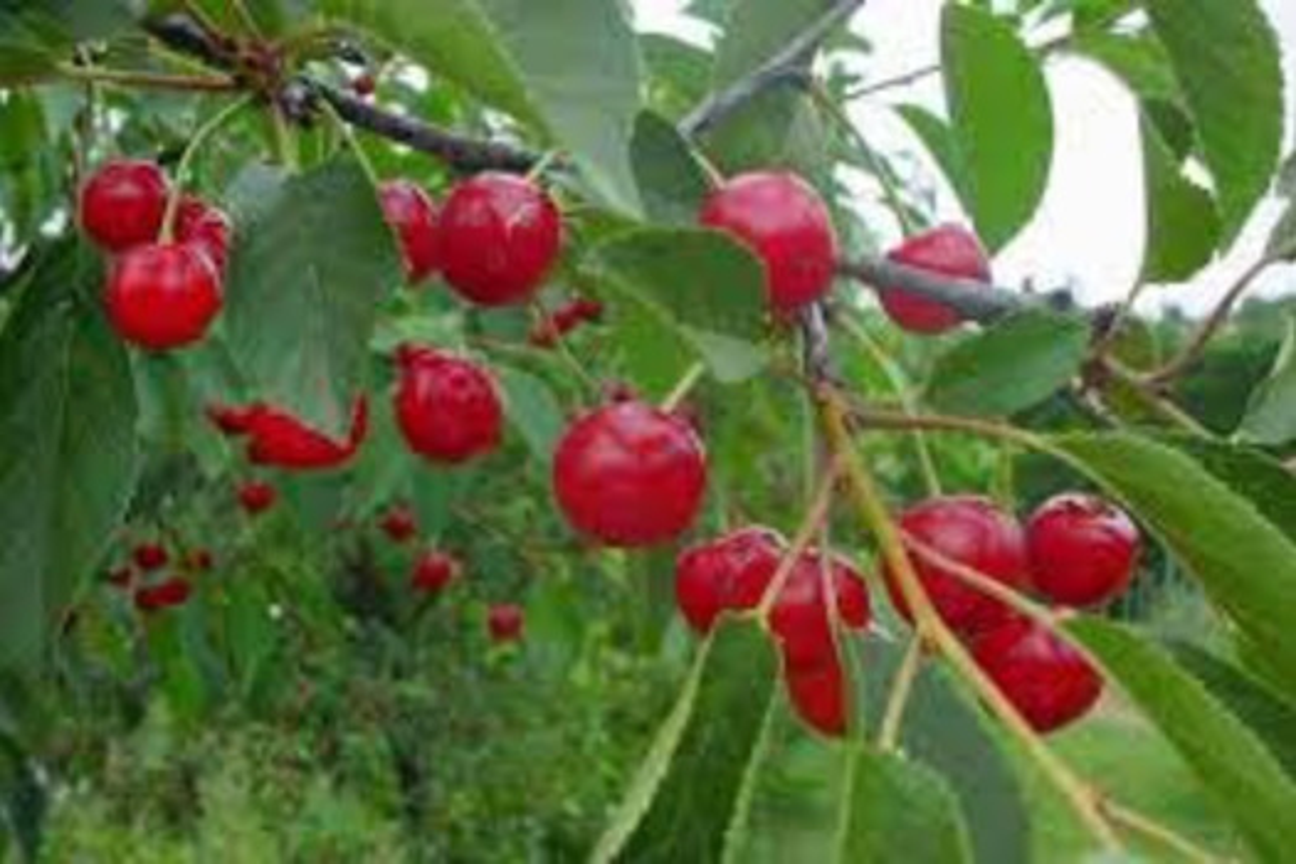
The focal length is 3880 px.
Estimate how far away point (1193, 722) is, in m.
0.460
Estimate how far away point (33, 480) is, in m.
0.640
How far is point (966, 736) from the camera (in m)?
0.484
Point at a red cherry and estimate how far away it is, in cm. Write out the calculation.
Pixel: (630, 475)
Edges: (554, 465), (704, 485)
Size in pixels = sqrt((704 - 554)^2 + (485 - 465)^2) = 151 px
True size: about 2.0 cm
Distance from the camera = focal length * true size / size in pixels = 3880 * 2.0 / 151 = 51.4 cm
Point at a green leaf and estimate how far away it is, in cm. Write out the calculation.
Pixel: (307, 287)
Edges: (307, 420), (309, 171)
Size in pixels = sqrt((309 - 307)^2 + (420 - 171)^2) = 249 px
True size: about 3.8 cm
Distance from the camera = focal length * true size / size in pixels = 3880 * 3.8 / 249 = 59.2 cm
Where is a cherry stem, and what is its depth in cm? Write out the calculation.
Pixel: (188, 159)
Edges: (161, 240), (240, 97)
Size in pixels = sqrt((240 - 161)^2 + (240 - 97)^2) = 163 px
True size: about 2.6 cm
Distance from the camera = focal length * true size / size in pixels = 3880 * 2.6 / 163 = 61.9 cm
